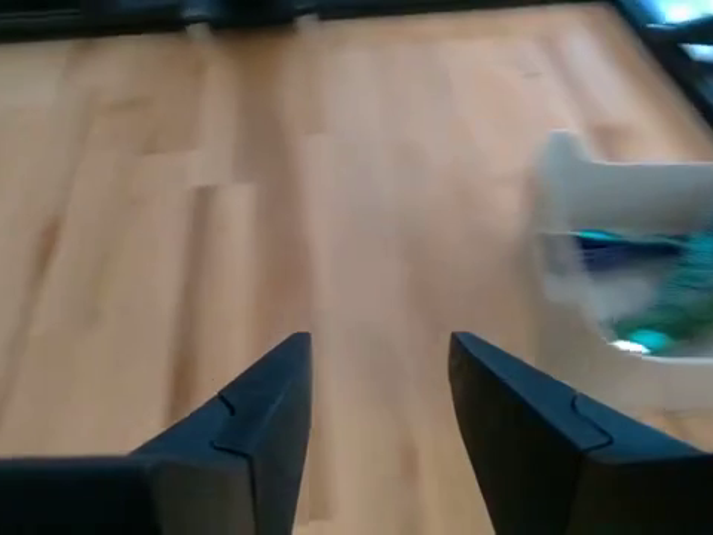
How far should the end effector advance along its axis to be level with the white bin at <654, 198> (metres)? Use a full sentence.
Moving straight along its axis, the tool tip reaches the level of the white bin at <654, 198> after 0.202 m.
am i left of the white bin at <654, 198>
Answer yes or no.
Yes
